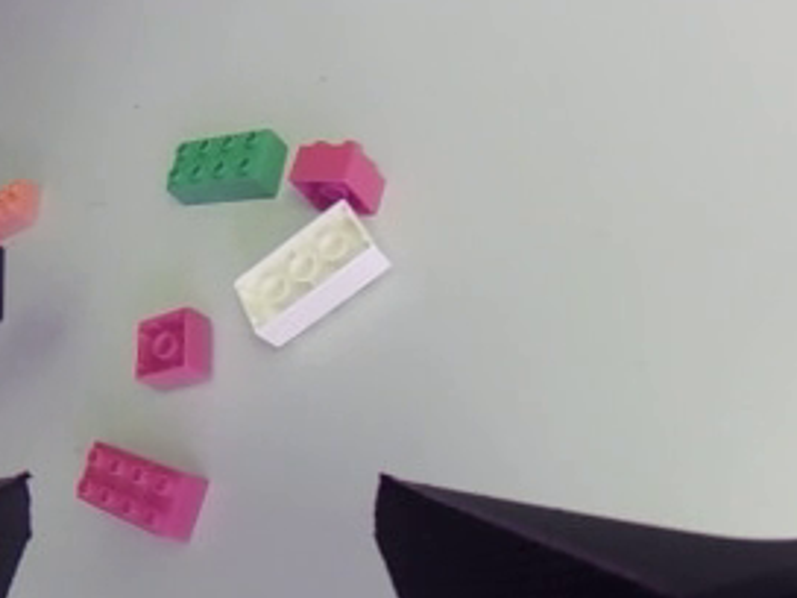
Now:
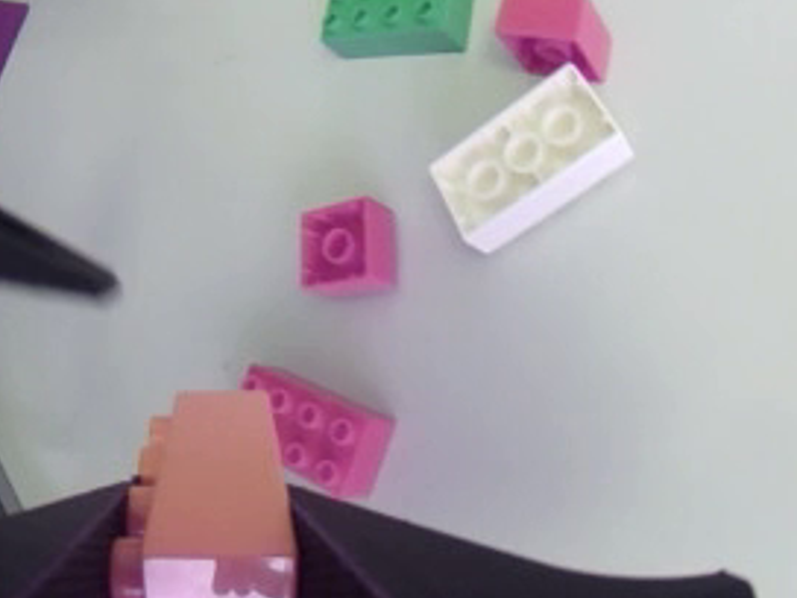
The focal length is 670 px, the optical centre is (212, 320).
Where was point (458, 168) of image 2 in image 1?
[256, 281]
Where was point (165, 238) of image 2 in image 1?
[34, 349]
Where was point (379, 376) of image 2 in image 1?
[196, 448]
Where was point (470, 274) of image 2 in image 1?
[264, 363]
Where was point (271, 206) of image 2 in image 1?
[119, 321]
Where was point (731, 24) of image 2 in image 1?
[478, 160]
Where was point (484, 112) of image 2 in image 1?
[279, 240]
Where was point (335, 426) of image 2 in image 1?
[157, 482]
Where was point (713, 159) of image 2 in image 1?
[454, 263]
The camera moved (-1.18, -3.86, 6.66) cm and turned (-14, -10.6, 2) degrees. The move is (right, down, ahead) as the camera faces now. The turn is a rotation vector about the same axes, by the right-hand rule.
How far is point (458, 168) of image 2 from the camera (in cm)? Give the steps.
Same point in image 1: (256, 281)
Lens distortion: too large to triangulate
Estimated depth ~ 21.1 cm
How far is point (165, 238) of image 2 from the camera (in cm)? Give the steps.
Same point in image 1: (34, 349)
Lens distortion: small
With the camera's turn undone = (34, 349) rotated by (14, 10.6, -2) degrees = (159, 189)
Disparity in y = 189 - 238 = -49 px
Pixels from centre = 189 - 320 = -131 px
Depth = (focal length * move down - pixels from centre * move ahead) / disparity = (670 * (-3.86) - (-131) * 6.66) / (-49) = (-2586.2 - (-872.46)) / (-49) = -1713.74 / (-49) = 35.0 cm
